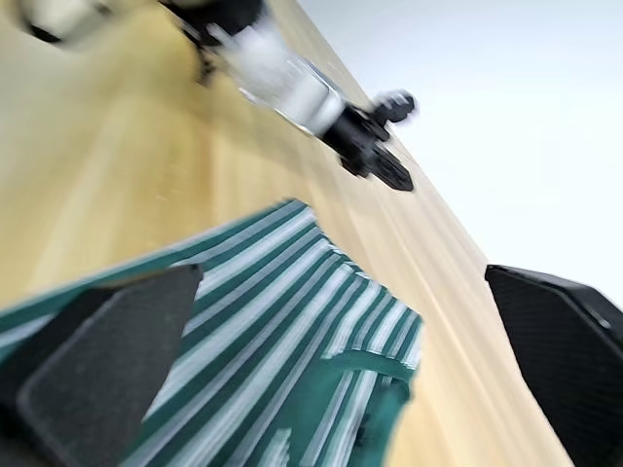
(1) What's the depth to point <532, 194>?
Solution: The depth is 65.4 cm.
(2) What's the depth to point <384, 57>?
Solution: The depth is 83.7 cm.
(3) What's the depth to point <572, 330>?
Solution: The depth is 6.1 cm.
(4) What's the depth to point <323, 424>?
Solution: The depth is 19.8 cm.
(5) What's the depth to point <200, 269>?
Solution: The depth is 9.3 cm.
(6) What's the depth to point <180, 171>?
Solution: The depth is 25.6 cm.
